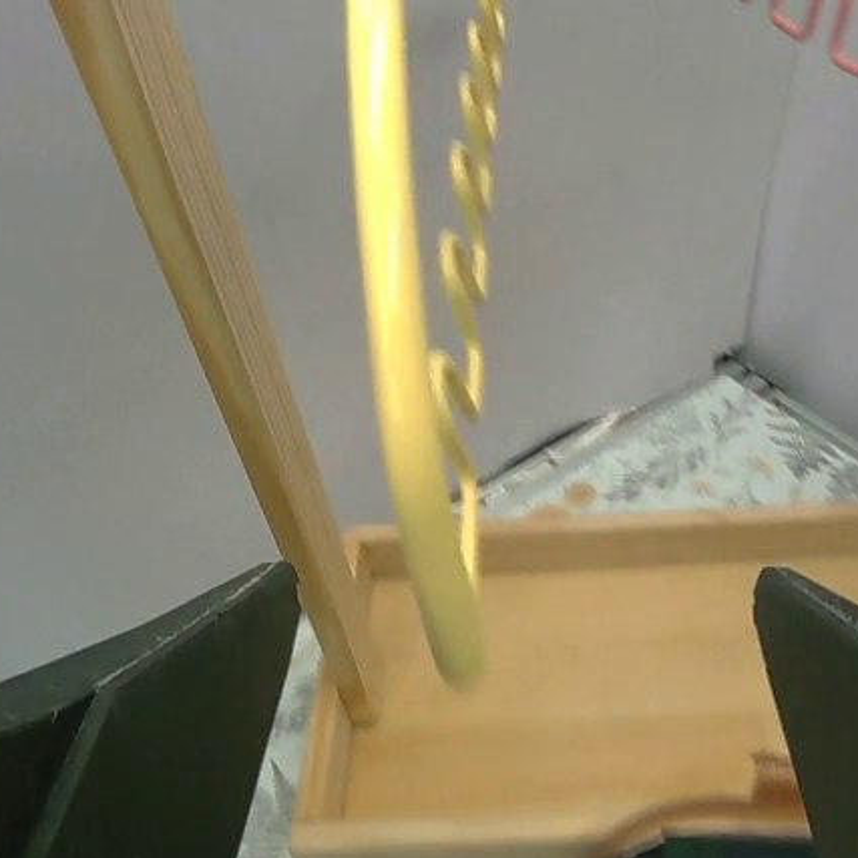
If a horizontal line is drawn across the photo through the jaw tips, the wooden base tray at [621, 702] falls below it.
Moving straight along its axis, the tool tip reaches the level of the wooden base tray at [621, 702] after 151 millimeters.
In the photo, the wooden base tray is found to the right of the gripper.
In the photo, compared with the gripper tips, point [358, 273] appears higher.
